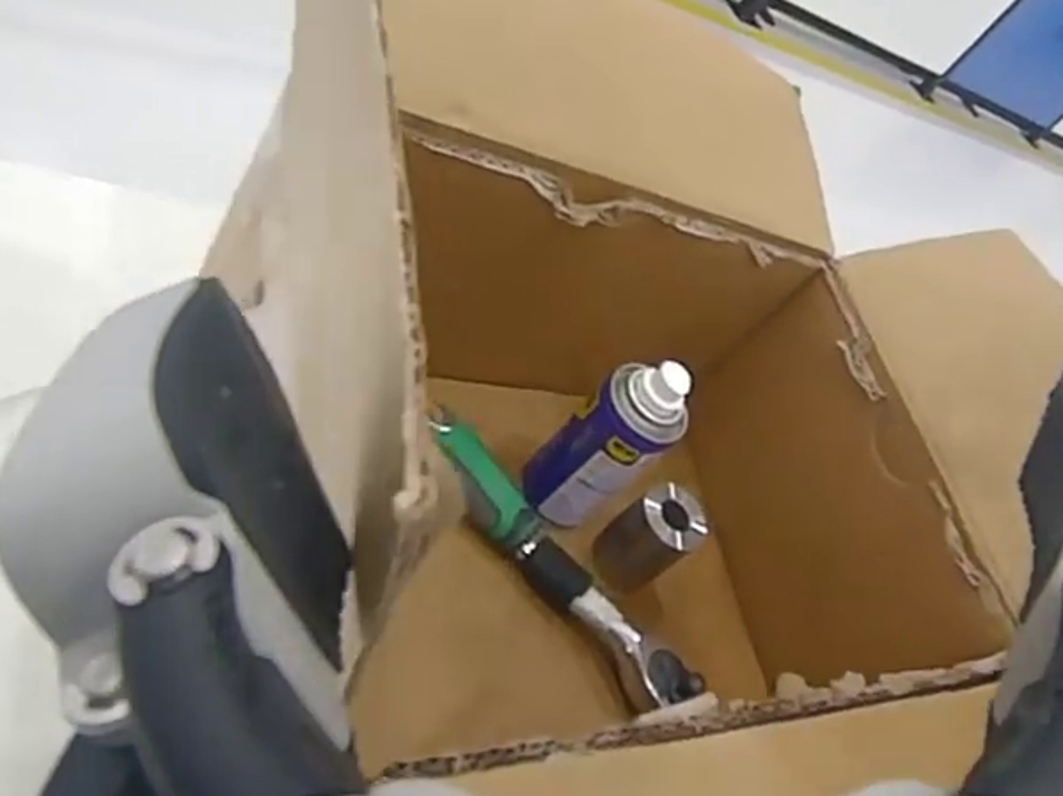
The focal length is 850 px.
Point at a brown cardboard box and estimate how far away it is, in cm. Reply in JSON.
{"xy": [572, 181], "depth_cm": 38.2}
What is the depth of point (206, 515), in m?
0.082
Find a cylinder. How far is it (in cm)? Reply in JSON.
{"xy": [666, 525], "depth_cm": 43.3}
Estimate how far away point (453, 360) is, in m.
0.458
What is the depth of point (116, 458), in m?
0.083
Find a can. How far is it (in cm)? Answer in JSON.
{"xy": [634, 415], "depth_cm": 39.5}
